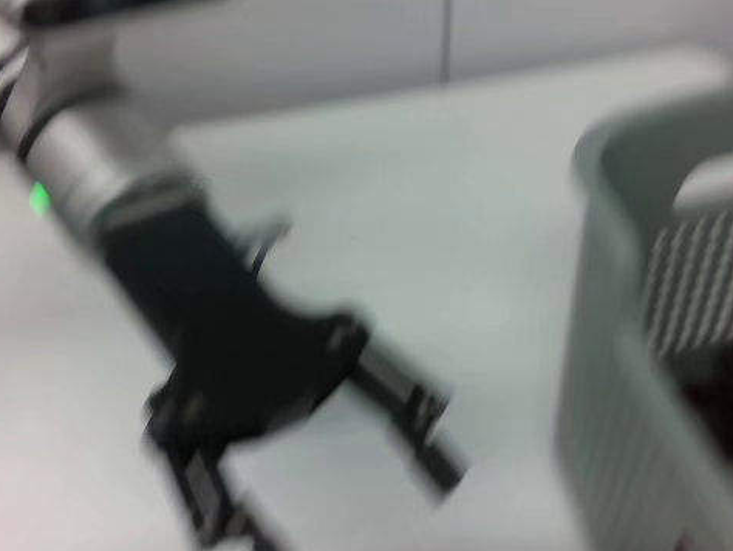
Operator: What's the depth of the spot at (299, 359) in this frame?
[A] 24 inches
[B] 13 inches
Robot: [B] 13 inches
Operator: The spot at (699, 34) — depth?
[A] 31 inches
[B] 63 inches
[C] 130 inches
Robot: [A] 31 inches
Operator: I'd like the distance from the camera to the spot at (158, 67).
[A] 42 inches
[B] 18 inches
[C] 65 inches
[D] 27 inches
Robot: [D] 27 inches
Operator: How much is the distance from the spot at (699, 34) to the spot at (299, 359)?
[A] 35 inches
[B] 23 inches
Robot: [B] 23 inches
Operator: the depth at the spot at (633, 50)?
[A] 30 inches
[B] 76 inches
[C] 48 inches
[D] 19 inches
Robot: [A] 30 inches
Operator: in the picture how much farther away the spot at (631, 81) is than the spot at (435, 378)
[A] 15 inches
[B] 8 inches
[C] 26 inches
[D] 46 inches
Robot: [B] 8 inches
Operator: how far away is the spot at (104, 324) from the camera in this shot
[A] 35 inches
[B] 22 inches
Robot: [B] 22 inches
